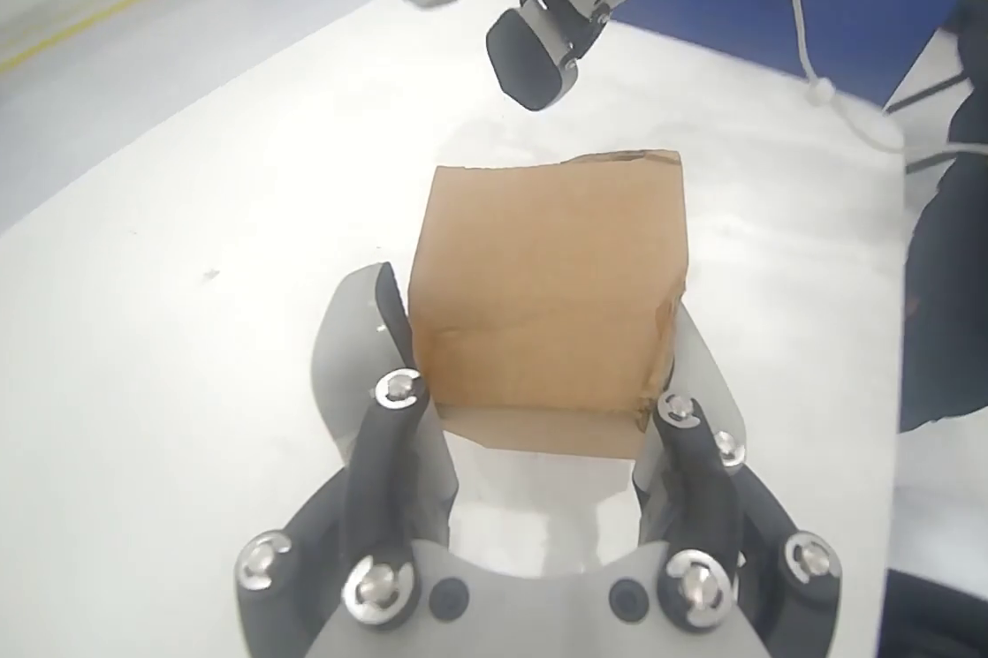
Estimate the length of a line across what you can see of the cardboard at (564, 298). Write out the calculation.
True size ≈ 6.9 cm
Opposite edges: (409, 289), (677, 306)
Apparent size = √((677 − 409)² + (306 − 289)²) = 269 px
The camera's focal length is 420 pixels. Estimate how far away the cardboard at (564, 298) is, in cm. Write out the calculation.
Depth = focal length × true size / apparent size = 420 × 6.9 / 269 = 10.8 cm
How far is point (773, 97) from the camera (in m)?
0.413
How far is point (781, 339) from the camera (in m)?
0.262
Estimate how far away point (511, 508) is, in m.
0.203
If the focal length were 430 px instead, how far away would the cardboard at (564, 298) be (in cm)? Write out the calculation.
Depth = focal length × true size / apparent size = 430 × 6.9 / 269 = 11.0 cm
